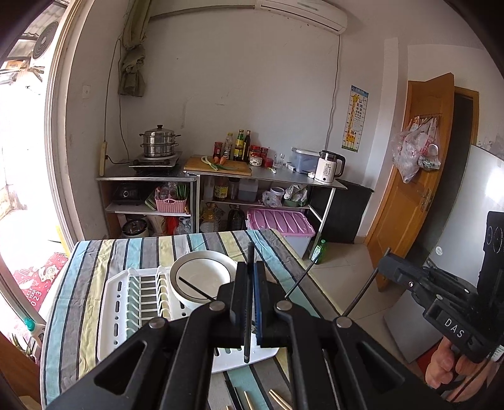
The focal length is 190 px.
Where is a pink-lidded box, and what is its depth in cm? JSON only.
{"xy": [280, 224], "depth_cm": 155.1}
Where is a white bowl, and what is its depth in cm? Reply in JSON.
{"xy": [201, 274], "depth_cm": 41.2}
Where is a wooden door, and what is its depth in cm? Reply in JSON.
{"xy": [399, 215], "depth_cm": 139.4}
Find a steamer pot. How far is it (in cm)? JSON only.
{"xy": [160, 142], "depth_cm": 115.1}
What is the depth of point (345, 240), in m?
2.006
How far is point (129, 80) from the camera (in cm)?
101.6
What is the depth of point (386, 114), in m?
1.420
